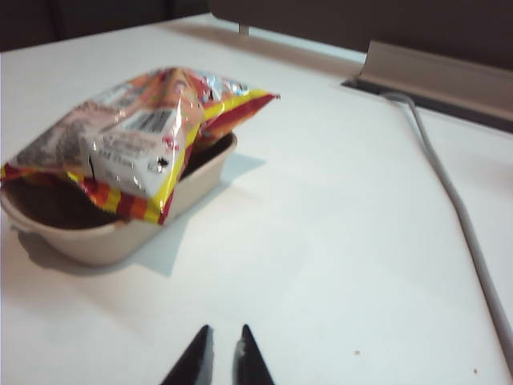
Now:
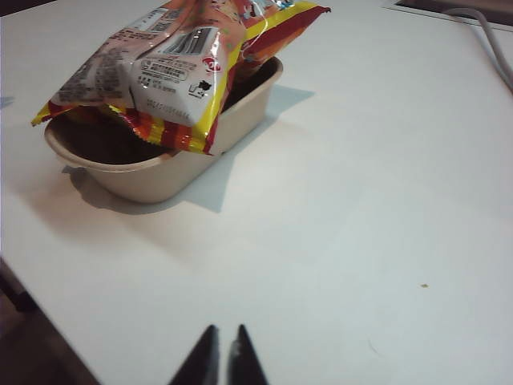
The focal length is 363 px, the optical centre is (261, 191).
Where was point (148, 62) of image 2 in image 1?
[110, 138]
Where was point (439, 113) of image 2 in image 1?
[373, 188]
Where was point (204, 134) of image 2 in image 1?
[160, 206]
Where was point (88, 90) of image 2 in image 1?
[48, 157]
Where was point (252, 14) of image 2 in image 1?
[211, 98]
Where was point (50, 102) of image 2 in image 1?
[7, 164]
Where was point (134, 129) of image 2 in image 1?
[90, 196]
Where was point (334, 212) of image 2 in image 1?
[278, 279]
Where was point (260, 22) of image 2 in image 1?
[217, 105]
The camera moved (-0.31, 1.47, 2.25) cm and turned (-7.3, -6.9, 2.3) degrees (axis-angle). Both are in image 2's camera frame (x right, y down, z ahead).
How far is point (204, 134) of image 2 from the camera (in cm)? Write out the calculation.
Same point in image 1: (160, 206)
Lens distortion: small
With the camera's turn undone = (160, 206) rotated by (7.3, 6.9, -2.3) degrees = (205, 163)
Shift in y = 163 - 134 = 29 px
Pixels from centre = 163 - 191 = -28 px
Depth = (focal length × move down - pixels from centre × move ahead) / shift = (363 × 1.47 - (-28) × 2.25) / 29 = (533.61 - (-63)) / 29 = 596.61 / 29 = 20.6 cm
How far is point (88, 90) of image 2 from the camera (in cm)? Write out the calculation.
Same point in image 1: (48, 157)
Lens distortion: small
With the camera's turn undone = (48, 157) rotated by (7.3, 6.9, -2.3) degrees = (98, 120)
Shift in y = 120 - 90 = 30 px
Pixels from centre = 120 - 191 = -71 px
Depth = (focal length × move down - pixels from centre × move ahead) / shift = (363 × 1.47 - (-71) × 2.25) / 30 = (533.61 - (-159.75)) / 30 = 693.36 / 30 = 23.1 cm
